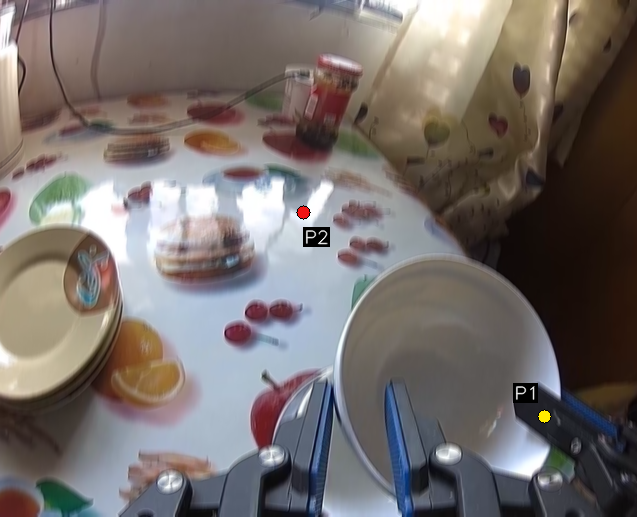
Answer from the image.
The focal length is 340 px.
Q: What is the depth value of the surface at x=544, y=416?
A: 10.9cm.
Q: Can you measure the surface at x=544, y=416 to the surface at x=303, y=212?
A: 30.7cm.
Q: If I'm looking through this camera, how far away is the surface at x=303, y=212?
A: 36.9cm.
